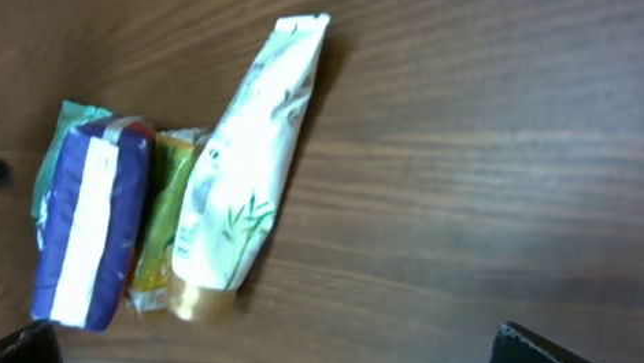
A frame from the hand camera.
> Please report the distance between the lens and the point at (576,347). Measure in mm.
About 234 millimetres
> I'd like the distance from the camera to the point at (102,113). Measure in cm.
About 39.6 centimetres
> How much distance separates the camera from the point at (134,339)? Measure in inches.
About 14.8 inches
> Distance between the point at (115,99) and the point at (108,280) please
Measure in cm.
About 20.1 centimetres
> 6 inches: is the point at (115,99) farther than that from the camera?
Yes
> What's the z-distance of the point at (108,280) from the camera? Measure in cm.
About 26.4 centimetres
